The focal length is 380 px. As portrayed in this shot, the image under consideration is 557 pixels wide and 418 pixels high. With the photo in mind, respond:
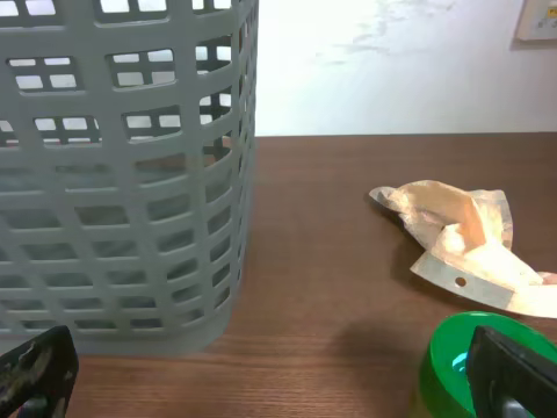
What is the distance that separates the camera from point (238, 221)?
234 mm

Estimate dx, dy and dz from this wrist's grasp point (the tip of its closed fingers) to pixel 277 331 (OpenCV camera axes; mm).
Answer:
(1, 61, 200)

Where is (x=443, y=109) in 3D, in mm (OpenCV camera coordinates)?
(257, -154, 584)

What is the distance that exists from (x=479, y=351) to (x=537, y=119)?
65.0cm

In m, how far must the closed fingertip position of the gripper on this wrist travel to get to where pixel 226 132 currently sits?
0.117

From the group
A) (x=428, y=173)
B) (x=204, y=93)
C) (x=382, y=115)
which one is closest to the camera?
(x=204, y=93)

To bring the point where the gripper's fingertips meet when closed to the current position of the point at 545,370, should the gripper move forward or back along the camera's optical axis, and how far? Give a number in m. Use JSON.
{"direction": "back", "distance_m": 0.028}

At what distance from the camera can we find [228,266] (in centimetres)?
25.2

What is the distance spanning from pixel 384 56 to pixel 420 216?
0.278 m

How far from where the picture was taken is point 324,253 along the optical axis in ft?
1.211

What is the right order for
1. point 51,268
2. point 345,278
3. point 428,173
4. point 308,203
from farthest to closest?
point 428,173 → point 308,203 → point 345,278 → point 51,268

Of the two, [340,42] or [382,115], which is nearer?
[340,42]

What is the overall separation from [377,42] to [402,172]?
18.8 cm

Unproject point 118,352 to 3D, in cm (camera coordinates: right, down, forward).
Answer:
(-11.7, 10.5, 27.3)

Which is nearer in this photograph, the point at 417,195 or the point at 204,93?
the point at 204,93

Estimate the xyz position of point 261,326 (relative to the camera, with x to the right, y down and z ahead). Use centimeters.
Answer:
(-1.3, 9.3, 29.8)

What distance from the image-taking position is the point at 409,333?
0.291 metres

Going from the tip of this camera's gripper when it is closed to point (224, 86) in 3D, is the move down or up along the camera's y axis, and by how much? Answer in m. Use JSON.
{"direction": "up", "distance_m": 0.089}

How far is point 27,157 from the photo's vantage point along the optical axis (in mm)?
156

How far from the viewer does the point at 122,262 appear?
0.203 metres

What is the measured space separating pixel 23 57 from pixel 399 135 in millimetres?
557

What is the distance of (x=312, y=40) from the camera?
52.8cm

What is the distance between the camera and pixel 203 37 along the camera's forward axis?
145 mm

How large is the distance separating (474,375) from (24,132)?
0.173 metres

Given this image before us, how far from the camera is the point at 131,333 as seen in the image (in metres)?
0.255

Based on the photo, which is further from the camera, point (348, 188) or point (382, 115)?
point (382, 115)

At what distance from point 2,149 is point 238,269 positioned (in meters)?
0.164
